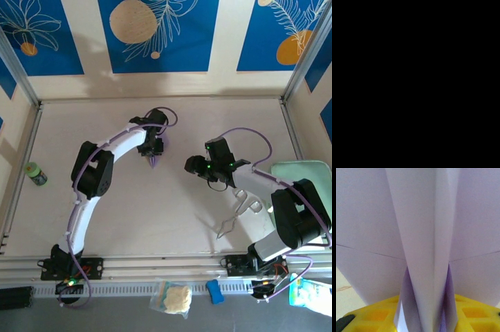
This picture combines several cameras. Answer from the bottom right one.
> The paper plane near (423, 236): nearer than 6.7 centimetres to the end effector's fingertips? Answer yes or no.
yes
